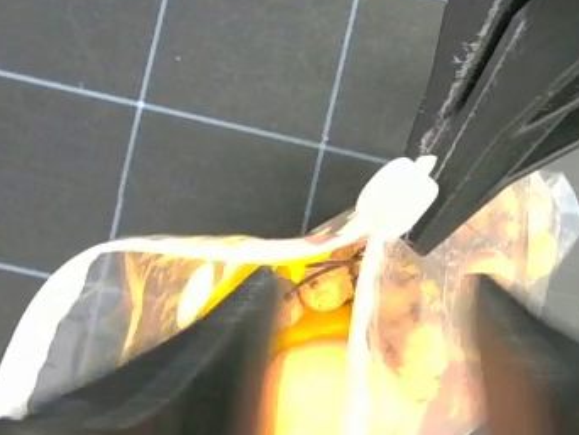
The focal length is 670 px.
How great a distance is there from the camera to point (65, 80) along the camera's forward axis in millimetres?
403

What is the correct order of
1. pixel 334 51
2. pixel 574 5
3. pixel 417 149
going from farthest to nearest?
pixel 334 51 > pixel 417 149 > pixel 574 5

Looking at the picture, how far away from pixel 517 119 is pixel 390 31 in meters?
0.280

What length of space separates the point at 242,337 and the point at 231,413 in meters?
0.013

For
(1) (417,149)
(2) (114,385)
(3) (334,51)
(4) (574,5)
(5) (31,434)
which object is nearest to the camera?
(5) (31,434)

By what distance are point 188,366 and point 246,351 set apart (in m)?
0.017

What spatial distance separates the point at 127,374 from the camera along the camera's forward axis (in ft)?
0.296

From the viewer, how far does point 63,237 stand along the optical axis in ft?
1.333

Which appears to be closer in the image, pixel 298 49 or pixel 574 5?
pixel 574 5

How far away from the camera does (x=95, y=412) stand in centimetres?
7.2

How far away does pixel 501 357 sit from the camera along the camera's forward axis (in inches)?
3.77

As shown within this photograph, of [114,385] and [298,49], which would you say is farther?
[298,49]

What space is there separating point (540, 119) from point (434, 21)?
0.275 metres

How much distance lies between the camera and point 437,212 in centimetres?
14.6

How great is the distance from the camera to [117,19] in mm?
400

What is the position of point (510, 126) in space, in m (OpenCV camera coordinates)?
(0.044, -0.018, 0.126)

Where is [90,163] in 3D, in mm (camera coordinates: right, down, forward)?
(-113, -32, 404)

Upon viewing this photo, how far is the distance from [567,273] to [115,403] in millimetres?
362

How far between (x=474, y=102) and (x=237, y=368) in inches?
2.75

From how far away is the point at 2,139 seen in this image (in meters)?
0.407

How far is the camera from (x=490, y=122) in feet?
0.420

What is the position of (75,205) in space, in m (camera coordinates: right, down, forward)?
(-0.122, -0.007, 0.405)

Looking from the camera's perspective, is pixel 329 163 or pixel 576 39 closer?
pixel 576 39
